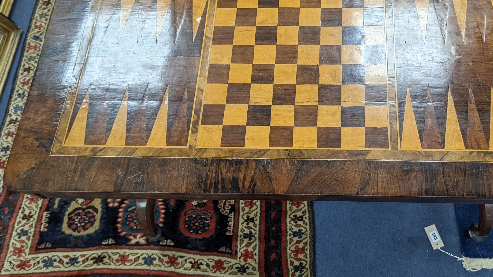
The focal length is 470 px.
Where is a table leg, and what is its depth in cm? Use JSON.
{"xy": [147, 218], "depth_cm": 116.8}
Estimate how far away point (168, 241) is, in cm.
127.2
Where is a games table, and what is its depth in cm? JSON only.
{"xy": [306, 86], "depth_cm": 96.2}
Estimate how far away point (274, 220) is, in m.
1.29
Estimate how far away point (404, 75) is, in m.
0.96
